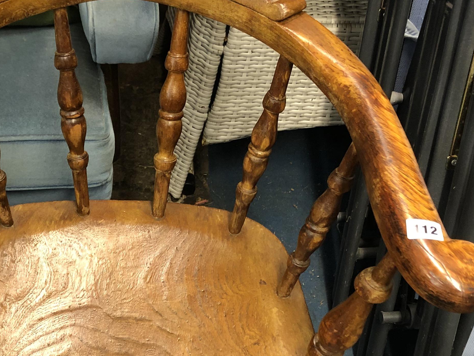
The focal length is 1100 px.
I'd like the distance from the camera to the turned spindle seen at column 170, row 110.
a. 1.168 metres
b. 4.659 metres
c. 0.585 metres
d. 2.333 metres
a
